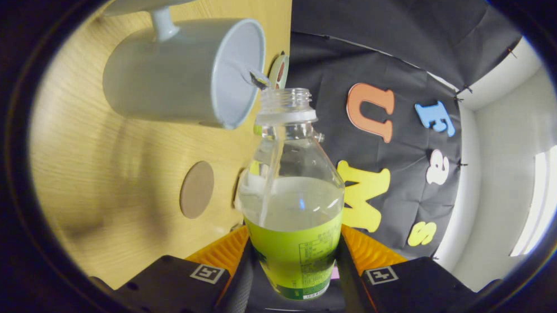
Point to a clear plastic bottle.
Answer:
[291,194]

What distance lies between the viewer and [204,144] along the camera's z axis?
0.296m

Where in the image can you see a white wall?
[501, 172]

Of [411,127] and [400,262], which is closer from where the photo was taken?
[400,262]

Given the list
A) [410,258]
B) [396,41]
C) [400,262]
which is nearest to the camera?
[400,262]

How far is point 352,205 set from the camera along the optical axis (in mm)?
747

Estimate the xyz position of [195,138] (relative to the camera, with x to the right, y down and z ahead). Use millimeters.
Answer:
(-133, -32, 265)

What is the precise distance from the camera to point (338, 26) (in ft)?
2.142

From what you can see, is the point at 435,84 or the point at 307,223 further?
the point at 435,84

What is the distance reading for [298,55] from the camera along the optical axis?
76.8 centimetres

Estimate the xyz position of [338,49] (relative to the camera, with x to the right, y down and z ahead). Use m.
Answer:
(0.302, -0.665, 0.768)

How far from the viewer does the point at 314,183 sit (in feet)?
0.301

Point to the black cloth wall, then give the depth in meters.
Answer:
(395,32), 0.559 meters

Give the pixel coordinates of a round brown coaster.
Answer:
[196, 188]

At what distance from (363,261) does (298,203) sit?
0.058 meters

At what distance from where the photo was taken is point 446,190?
0.756m

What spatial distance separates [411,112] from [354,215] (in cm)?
71.7

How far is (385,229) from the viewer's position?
74.3cm

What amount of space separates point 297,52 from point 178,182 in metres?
0.870

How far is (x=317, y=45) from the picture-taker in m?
0.767

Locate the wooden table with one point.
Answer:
(120, 172)

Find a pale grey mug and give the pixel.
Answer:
(182, 76)

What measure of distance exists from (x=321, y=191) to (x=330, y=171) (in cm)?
1.5
